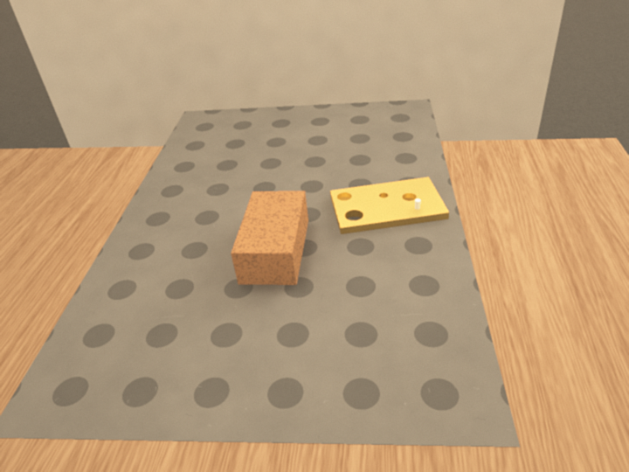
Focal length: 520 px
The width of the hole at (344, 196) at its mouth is 0.7 inches.
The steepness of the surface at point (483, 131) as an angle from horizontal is 90°.
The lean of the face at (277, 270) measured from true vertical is 0°.
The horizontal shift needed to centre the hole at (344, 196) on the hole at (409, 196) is 2.8 inches.
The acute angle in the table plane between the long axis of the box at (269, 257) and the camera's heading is 9°.
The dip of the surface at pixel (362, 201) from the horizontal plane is 0°.
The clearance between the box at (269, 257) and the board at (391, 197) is 1.2 inches.
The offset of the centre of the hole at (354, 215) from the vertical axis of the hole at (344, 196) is 1.5 inches.
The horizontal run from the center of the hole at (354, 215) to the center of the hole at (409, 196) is 2.7 inches.
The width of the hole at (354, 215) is 0.8 inches.
